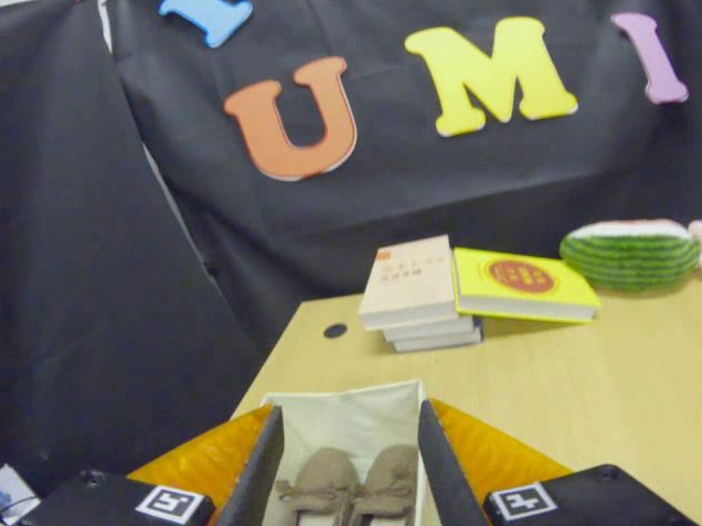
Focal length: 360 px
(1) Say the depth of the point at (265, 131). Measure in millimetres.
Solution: 814
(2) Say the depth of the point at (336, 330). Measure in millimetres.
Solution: 786
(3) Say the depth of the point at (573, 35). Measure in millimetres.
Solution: 555
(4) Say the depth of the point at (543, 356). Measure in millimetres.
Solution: 523
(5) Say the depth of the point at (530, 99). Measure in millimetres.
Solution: 668
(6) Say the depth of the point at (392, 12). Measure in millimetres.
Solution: 634
